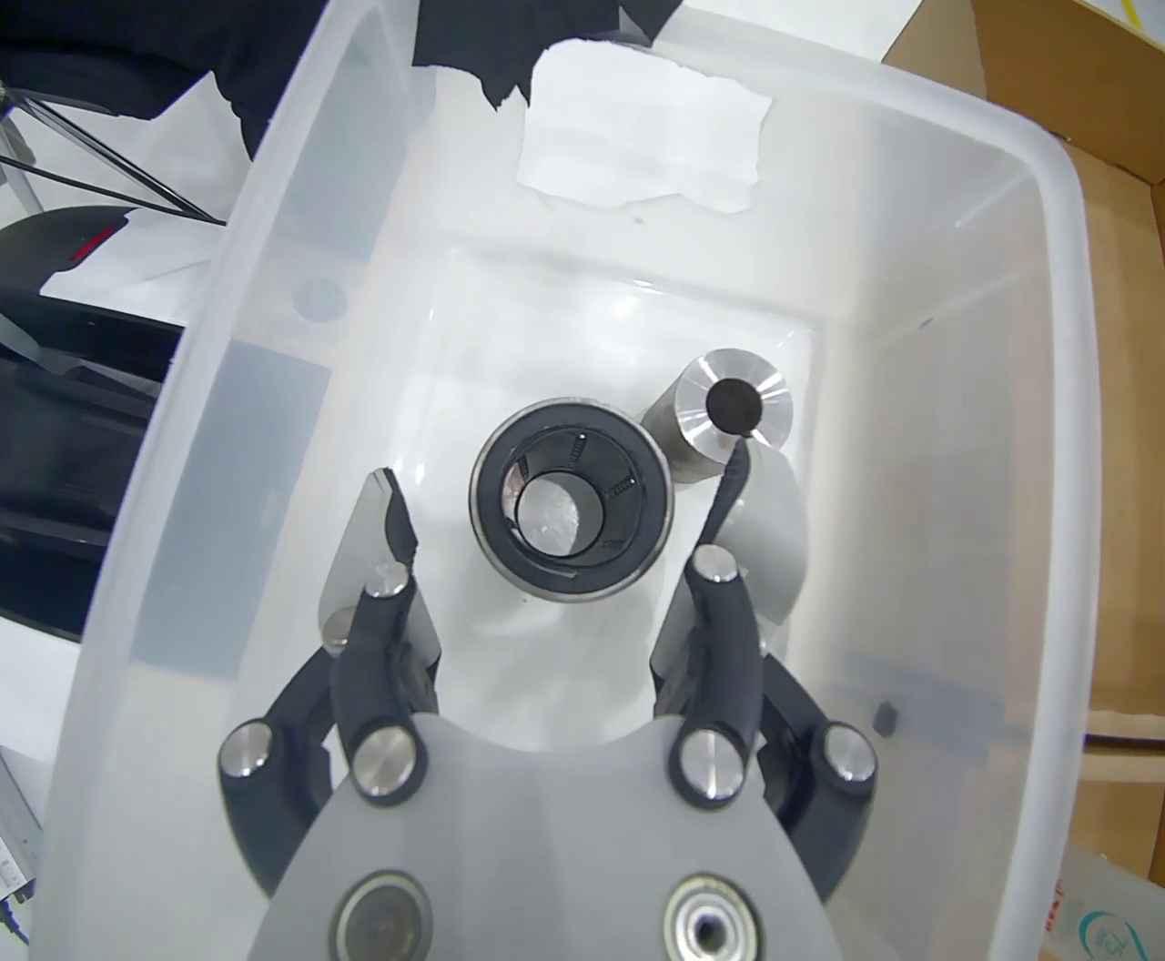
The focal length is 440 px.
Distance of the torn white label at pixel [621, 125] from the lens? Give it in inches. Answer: 4.9 in
